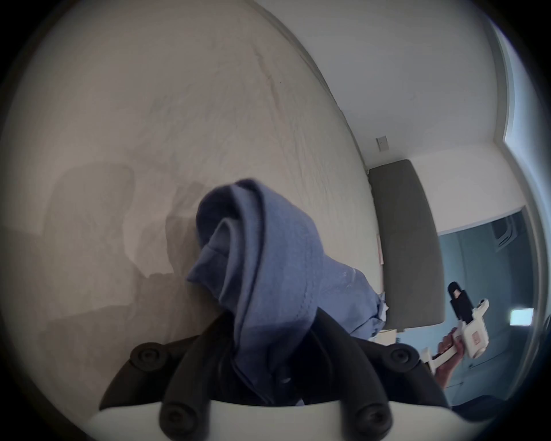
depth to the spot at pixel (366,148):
51 inches
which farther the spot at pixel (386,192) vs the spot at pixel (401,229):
The spot at pixel (386,192)
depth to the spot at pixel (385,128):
42 inches
